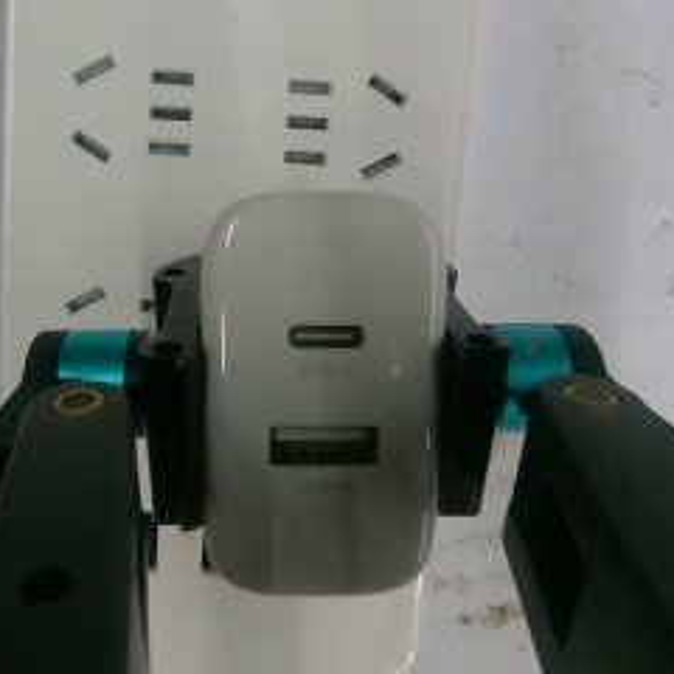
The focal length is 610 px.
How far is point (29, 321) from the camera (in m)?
0.12
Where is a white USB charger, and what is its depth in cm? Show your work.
Location: (321, 383)
Edge pixels: (321, 192), (321, 593)
Size in pixels = 593 - 192 = 401 px
Real size ≈ 4.4 cm
Distance = focal length × real size / size in pixels = 610 × 4.4 / 401 = 6.7 cm
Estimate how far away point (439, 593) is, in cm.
15.5
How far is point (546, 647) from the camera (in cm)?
6.1
